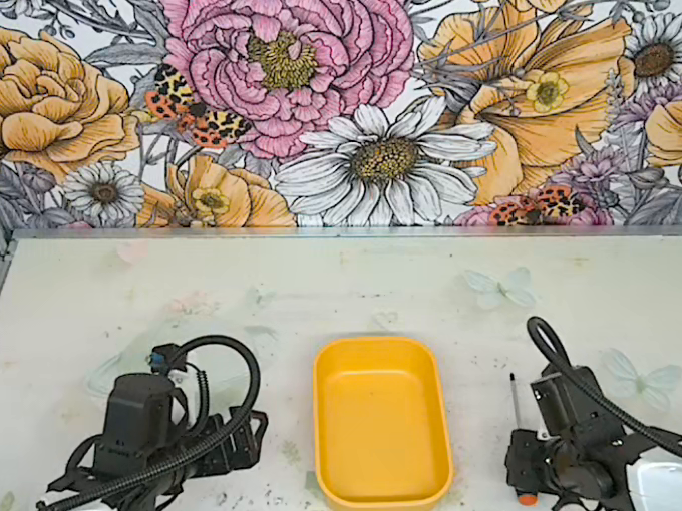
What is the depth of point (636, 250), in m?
1.227
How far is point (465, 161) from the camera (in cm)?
117.9
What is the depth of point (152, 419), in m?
0.716
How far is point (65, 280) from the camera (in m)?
1.189
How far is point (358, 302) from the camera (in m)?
1.158
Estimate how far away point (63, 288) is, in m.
1.164
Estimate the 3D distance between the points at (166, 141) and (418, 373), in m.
0.508
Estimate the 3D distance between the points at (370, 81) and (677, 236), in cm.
59.2
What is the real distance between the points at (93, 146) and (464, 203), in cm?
59.2
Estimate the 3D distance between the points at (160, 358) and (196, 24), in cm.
47.0
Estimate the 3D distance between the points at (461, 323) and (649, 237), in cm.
37.0
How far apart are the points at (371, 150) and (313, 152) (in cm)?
8.9
